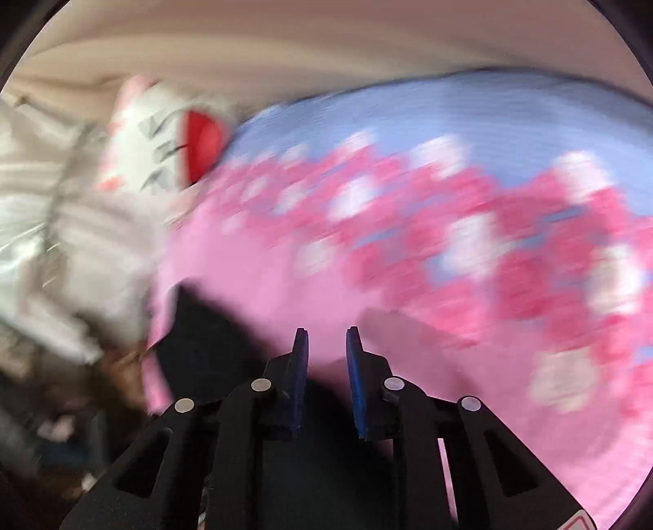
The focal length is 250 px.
The z-distance from the camera to pixel (306, 456) is 11.2 cm.
Pixel (279, 164) lies at roughly 24.3 cm from the camera.
Measured from the camera, pixel (445, 193) is 11.5 cm away.
From the camera's viewpoint, the farther of pixel (363, 234) and pixel (162, 226) is pixel (162, 226).
Pixel (455, 275) has a depth from the camera of 10.2 cm.
The Euclidean distance from pixel (455, 275) to pixel (279, 164) measures 21.1 cm.
